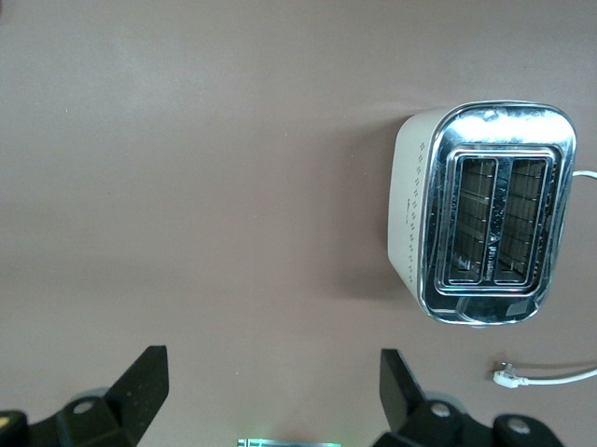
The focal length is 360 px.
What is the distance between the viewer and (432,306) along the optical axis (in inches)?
16.30

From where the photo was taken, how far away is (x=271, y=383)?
64.0cm

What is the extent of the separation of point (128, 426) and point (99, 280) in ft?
1.82

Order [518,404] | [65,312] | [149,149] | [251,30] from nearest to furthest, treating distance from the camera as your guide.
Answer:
1. [251,30]
2. [149,149]
3. [65,312]
4. [518,404]

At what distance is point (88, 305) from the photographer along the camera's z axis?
606 mm

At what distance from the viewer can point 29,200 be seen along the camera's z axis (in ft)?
1.85

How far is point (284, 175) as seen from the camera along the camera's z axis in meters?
0.56

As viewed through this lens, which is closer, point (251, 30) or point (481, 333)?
point (251, 30)

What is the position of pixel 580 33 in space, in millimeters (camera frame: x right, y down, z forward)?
(400, -273, 513)

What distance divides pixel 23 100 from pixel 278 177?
395 millimetres

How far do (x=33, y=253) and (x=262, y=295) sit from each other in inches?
15.01

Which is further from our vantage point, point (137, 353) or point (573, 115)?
point (137, 353)

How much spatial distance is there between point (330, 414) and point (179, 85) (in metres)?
0.61

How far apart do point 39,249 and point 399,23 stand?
0.66 metres

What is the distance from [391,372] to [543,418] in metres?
0.73

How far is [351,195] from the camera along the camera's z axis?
22.17 inches

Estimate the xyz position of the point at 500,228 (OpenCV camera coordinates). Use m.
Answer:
(0.220, 0.004, 0.396)

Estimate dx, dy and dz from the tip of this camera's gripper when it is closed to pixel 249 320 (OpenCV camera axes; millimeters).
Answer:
(-76, 103, 448)

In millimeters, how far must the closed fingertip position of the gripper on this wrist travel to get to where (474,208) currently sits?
337

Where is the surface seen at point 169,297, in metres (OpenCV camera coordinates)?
(-0.220, 0.122, 0.603)

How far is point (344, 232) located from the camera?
57.7 cm

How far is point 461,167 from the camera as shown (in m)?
0.37

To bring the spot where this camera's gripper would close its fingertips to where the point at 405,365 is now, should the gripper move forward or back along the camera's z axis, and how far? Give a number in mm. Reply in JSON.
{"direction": "back", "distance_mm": 33}

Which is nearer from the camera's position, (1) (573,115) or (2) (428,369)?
(1) (573,115)

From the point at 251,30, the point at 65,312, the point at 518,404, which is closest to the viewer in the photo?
the point at 251,30

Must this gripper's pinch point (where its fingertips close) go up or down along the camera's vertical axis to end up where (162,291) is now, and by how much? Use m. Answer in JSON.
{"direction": "down", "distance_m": 0.052}

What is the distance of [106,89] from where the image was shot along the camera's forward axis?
52.8 centimetres
